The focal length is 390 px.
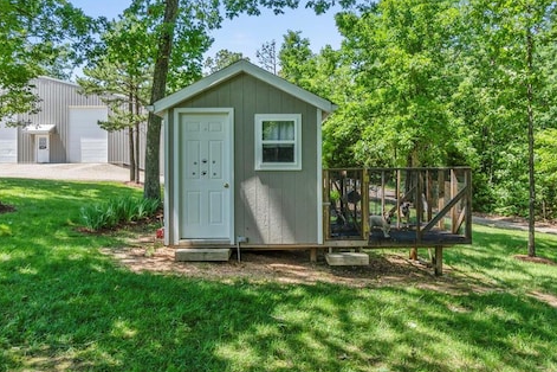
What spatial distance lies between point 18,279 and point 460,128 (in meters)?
11.0

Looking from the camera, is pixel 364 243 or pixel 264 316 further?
pixel 364 243

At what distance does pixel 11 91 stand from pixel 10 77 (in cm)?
445

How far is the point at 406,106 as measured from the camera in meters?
11.1

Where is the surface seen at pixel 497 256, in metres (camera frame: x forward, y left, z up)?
(7.76, -4.41, -1.41)

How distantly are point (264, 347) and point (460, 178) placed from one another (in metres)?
4.94

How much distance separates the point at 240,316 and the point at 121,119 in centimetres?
1494

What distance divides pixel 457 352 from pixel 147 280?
3406 millimetres

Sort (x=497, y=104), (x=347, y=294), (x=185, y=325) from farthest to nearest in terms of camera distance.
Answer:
(x=497, y=104)
(x=347, y=294)
(x=185, y=325)

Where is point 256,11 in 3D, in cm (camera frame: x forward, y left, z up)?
(1081, 63, 492)

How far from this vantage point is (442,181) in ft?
20.5

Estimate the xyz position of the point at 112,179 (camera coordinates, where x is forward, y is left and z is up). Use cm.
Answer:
(1936, 801, 34)

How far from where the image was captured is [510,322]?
4131mm

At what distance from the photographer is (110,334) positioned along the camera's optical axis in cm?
343

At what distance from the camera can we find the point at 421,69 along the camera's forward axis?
35.0ft

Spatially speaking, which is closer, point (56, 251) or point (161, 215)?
point (56, 251)

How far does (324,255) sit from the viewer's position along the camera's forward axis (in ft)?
21.4

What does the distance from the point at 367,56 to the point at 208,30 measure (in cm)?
509

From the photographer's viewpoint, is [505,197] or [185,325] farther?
[505,197]

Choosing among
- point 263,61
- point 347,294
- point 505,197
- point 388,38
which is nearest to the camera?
point 347,294

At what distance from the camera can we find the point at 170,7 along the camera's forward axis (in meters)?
9.43

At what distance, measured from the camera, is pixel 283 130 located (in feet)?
19.4

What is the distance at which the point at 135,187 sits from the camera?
632 inches
